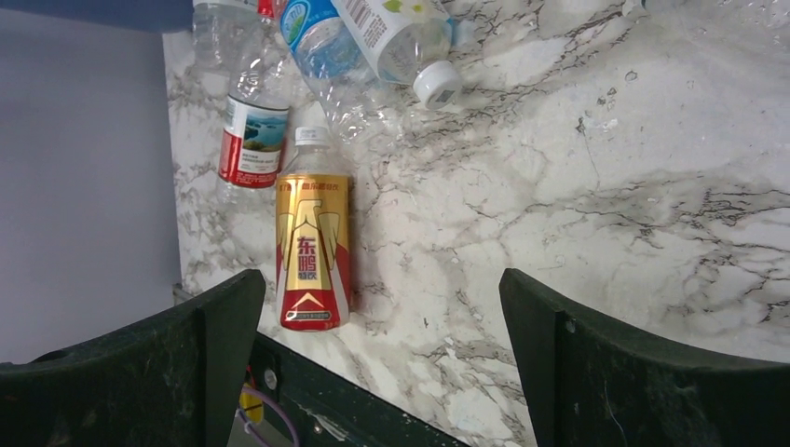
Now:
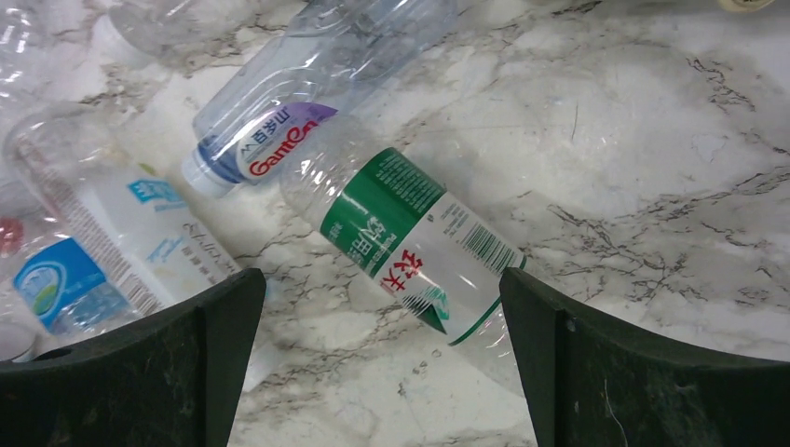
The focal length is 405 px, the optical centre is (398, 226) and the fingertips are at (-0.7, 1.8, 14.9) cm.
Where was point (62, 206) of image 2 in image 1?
out of view
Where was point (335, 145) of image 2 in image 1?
out of view
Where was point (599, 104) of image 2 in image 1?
out of view
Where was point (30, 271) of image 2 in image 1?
[290, 7]
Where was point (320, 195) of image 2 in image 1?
out of view
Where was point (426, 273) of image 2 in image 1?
out of view
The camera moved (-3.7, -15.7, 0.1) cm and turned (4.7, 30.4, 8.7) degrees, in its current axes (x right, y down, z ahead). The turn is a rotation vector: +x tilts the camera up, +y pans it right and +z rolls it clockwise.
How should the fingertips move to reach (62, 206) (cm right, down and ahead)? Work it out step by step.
Same point in image 1: out of view, so can't triangulate
Estimated depth ≈ 23.5 cm
Right of the camera ≈ -19.7 cm
Down from the camera ≈ -1.2 cm
Offset = (right, down, depth) - fingertips = (-19.7, -1.2, 23.5) - (-0.7, 1.8, 14.9) = (-19.0, -3.0, 8.6) cm
If I closed now, would that point be between the fingertips? no
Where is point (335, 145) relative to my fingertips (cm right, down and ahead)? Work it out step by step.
Same point in image 1: out of view, so can't triangulate
Estimated depth ≈ 20.7 cm
Right of the camera = (x - centre x) × depth / focal length = (335 - 398) × 20.7 / 405 = -3.2 cm
Down from the camera = (y - centre y) × depth / focal length = (145 - 226) × 20.7 / 405 = -4.1 cm
Offset = (right, down, depth) - fingertips = (-3.2, -4.1, 20.7) - (-0.7, 1.8, 14.9) = (-2.5, -5.9, 5.8) cm
If I closed now, would that point be between the fingertips? no
